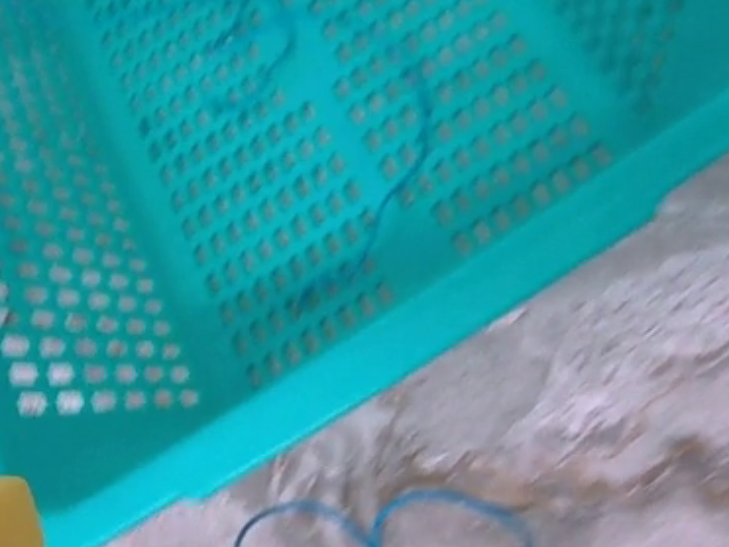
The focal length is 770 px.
(1) In what sideways direction, relative to this photo, does the teal basket @ [274, 52] have to be moved to line up with the gripper?
Solution: right
(2) Would a 0.6 m advance of the gripper leave its fingertips short of the spot where they're even with the teal basket @ [274, 52]? True or false?
Solution: false
